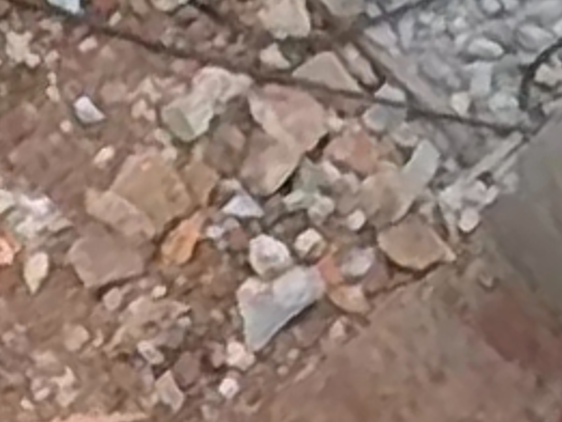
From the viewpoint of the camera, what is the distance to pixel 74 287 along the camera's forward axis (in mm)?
1491

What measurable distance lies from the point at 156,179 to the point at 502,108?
0.385m

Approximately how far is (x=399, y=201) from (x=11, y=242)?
0.417m

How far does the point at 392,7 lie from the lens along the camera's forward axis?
164.2 cm

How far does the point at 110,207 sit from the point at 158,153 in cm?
10.2

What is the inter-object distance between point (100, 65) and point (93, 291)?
0.882ft

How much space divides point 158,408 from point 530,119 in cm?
50.9

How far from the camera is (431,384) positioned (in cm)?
149.7

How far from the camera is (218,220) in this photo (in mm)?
1512

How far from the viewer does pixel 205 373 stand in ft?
4.849

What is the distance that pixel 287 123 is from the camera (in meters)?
1.572

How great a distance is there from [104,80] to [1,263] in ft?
0.788

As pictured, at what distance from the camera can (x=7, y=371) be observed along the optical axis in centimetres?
146.7

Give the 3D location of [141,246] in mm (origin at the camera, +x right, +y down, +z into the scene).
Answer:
(-142, 36, 1466)

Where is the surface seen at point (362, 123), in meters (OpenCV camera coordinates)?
(0.088, -0.094, 1.590)

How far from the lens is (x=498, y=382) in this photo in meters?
1.496

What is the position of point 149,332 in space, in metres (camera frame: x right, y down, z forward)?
(-0.134, 0.125, 1.474)

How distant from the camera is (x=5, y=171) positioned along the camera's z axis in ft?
5.049
